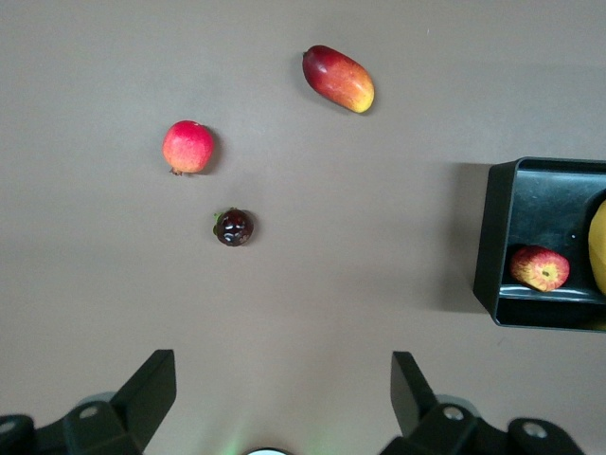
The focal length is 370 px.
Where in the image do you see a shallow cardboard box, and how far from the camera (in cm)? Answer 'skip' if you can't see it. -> skip
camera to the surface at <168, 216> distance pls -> approximately 63.2 cm
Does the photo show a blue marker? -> no
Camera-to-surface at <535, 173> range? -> approximately 58.4 cm
